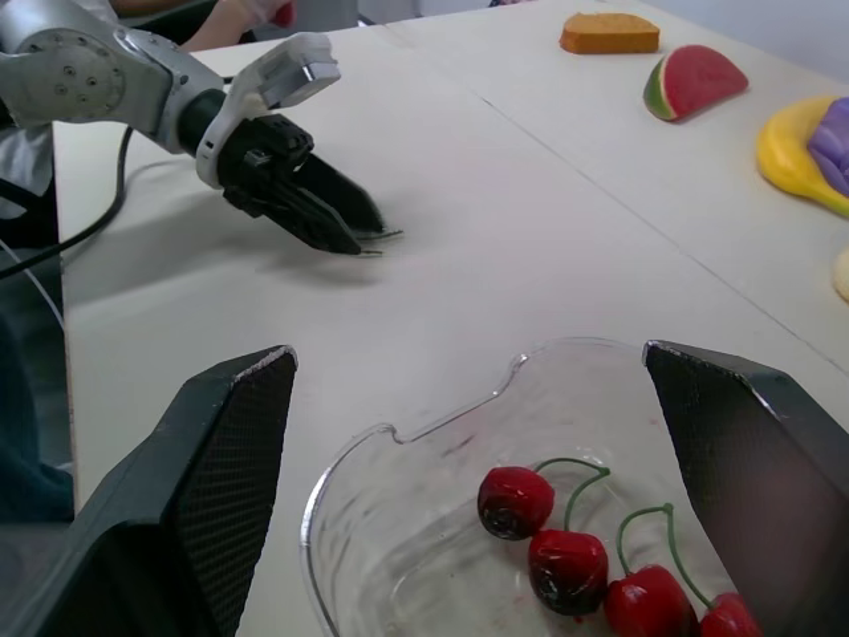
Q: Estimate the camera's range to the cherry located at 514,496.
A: Maybe 8.2 inches.
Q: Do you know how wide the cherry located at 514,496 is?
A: Around 1.2 inches, I'd say.
